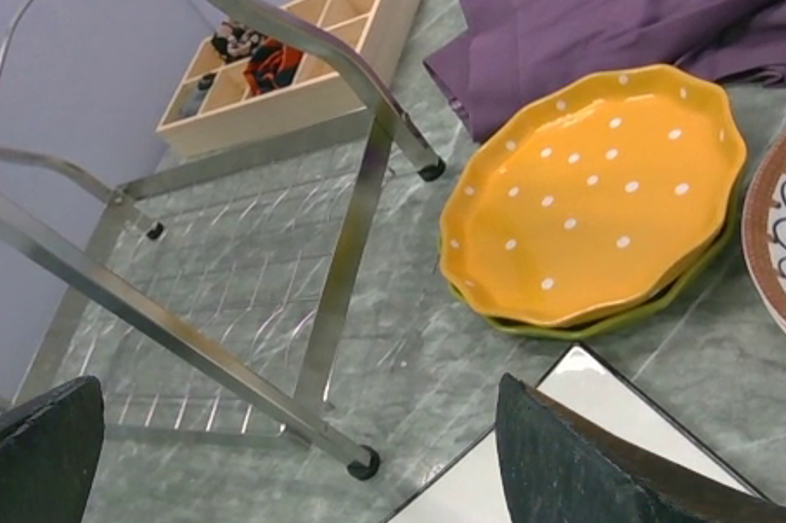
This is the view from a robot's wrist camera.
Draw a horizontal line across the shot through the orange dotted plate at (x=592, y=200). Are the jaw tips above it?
No.
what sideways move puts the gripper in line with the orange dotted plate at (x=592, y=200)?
Roughly 7.0 inches to the right.
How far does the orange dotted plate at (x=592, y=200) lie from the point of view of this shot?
17.1 inches or so.
